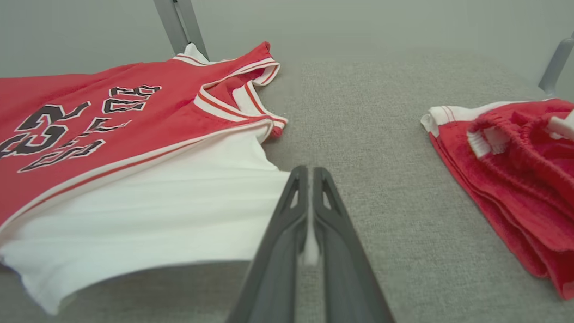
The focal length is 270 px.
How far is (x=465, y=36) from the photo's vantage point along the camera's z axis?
0.629m

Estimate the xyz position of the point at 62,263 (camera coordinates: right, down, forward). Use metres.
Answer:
(-0.101, 0.046, 0.123)

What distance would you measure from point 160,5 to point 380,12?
0.499 meters

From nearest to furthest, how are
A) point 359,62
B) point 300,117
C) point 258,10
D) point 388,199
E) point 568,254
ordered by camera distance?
point 568,254
point 388,199
point 300,117
point 359,62
point 258,10

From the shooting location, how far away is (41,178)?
0.583ft

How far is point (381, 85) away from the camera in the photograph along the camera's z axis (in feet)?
0.952

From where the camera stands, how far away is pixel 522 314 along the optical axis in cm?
12.8

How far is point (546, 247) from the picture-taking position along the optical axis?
0.435ft

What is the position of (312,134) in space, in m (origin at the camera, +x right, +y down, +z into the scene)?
(0.022, -0.024, 0.234)

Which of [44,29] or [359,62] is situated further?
[44,29]

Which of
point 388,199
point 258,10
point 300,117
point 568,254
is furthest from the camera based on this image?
point 258,10

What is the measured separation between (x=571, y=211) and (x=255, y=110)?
236 millimetres

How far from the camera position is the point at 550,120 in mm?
153

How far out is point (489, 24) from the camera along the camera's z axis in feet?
2.004

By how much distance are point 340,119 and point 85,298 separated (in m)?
0.222

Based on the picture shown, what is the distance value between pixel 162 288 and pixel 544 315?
20.2 centimetres

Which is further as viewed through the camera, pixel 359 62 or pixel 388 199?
pixel 359 62

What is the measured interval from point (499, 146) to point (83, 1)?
0.797 meters

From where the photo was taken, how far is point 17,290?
0.541 feet

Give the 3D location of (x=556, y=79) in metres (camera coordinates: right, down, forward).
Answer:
(0.775, -0.235, 0.701)

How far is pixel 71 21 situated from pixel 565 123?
0.861 m

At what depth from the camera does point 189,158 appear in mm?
177
